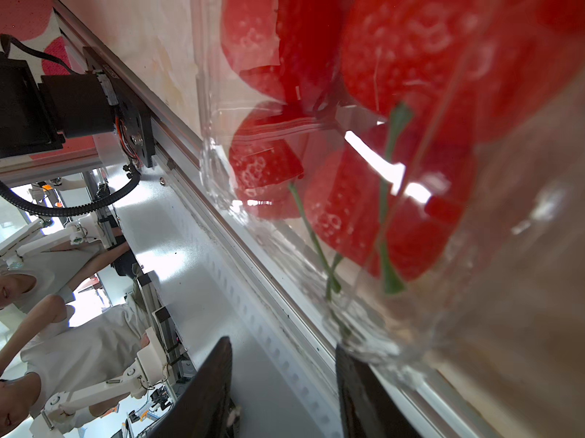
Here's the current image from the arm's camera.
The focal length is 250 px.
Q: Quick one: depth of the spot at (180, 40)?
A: 14.9 centimeters
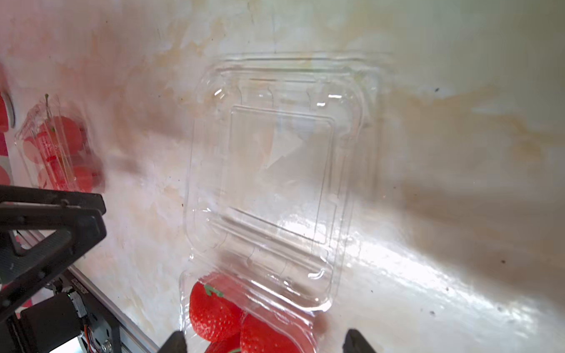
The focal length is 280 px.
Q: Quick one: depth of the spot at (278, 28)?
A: 14.4 centimeters
